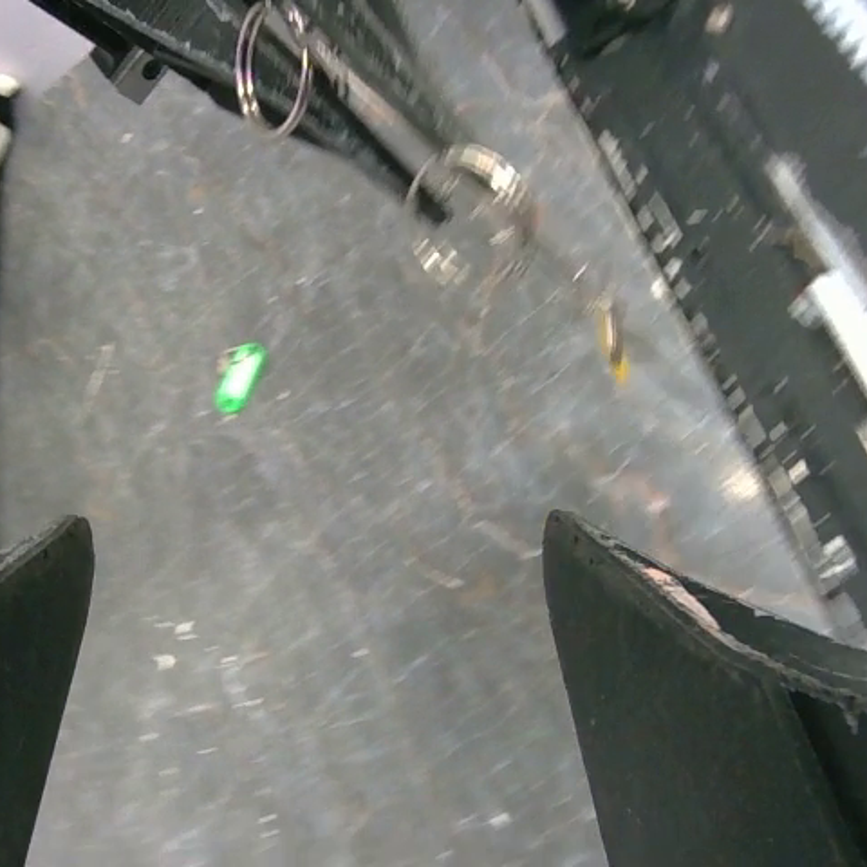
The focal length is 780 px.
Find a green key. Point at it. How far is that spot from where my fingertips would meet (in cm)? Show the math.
Where the fingertips would meet: at (314, 533), depth ≈ 14.9 cm
Green key: at (246, 356), depth ≈ 52.1 cm
Forward = object depth - fingertip depth = 52.1 - 14.9 = 37.2 cm
Right of the fingertips ≈ -5.0 cm
Down from the fingertips ≈ -7.1 cm
Straight-line distance = sqrt(forward^2 + right^2 + down^2) = sqrt(37.2^2 + (-5.0)^2 + (-7.1)^2) = 38.2 cm
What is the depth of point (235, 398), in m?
0.52
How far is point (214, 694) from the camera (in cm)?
45.9
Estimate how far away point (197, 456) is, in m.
0.52
